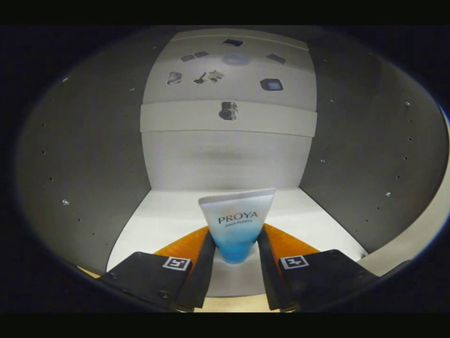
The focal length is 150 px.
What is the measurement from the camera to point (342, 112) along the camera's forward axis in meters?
0.189

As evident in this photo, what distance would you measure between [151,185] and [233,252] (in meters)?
0.264

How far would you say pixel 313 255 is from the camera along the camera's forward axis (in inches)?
2.53

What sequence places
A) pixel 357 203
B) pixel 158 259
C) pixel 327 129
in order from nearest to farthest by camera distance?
pixel 158 259
pixel 357 203
pixel 327 129

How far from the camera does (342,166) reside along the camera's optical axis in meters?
0.200

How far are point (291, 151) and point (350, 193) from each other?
15.9 centimetres

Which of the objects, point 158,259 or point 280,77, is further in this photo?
point 280,77

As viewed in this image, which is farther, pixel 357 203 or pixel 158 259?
pixel 357 203

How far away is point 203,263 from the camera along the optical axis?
0.257 feet

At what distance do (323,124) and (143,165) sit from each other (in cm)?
37.7

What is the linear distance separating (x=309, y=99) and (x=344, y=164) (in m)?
0.174

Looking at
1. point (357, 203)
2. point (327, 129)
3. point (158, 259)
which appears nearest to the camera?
point (158, 259)

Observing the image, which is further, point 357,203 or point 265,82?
point 265,82

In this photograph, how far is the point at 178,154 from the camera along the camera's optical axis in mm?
295

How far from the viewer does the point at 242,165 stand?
1.016ft

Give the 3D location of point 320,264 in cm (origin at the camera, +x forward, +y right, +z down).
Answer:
(5.5, 5.0, 5.8)

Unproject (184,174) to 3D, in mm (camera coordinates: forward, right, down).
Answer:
(312, -84, 12)

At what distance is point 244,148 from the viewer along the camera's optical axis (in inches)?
11.61

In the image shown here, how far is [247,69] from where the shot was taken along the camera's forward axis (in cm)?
24.1

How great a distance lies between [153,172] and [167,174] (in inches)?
1.29

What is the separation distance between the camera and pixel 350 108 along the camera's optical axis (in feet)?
0.544

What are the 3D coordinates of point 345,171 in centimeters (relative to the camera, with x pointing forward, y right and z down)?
(19.3, 19.3, 0.2)

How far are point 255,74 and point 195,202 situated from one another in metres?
0.309
